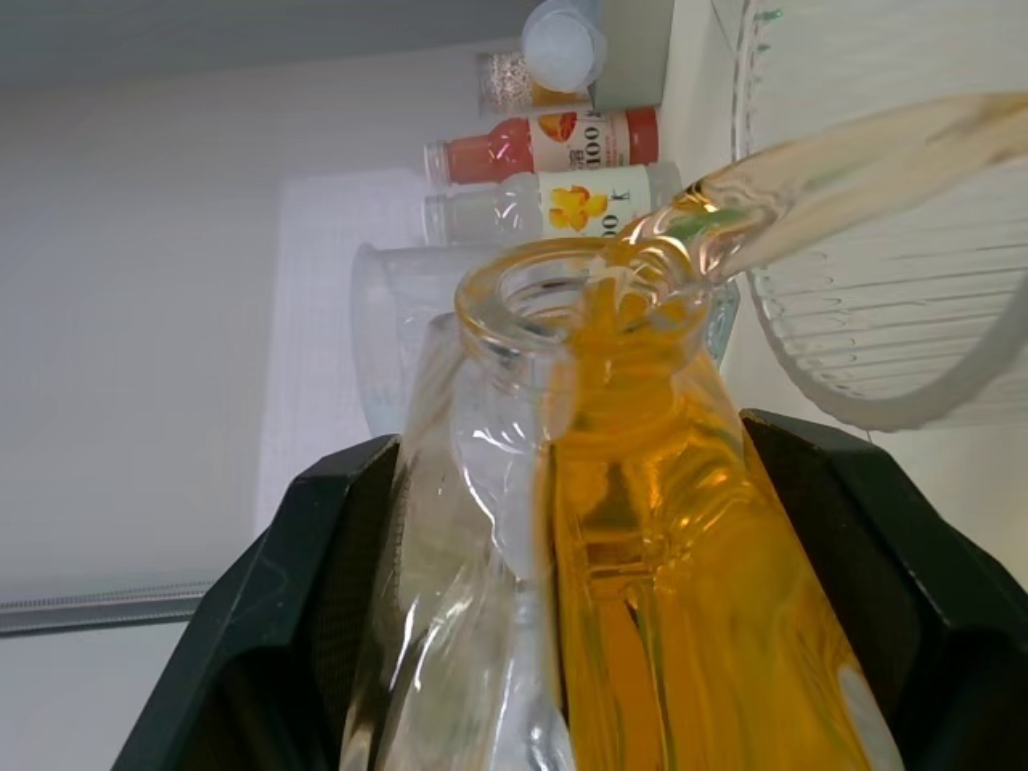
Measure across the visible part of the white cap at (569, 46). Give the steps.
Real span ≈ 6.0 cm
Opposite edges: (522, 46), (606, 46)
Apparent span = 606 - 522 = 84 px
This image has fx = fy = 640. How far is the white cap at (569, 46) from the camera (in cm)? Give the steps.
Distance = focal length * real span / apparent span = 640 * 6.0 / 84 = 45.7 cm
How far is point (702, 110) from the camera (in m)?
0.391
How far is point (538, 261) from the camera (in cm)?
9.4
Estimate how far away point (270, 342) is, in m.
0.730
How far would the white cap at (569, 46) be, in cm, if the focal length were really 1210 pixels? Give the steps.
Distance = focal length * real span / apparent span = 1210 * 6.0 / 84 = 86.4 cm
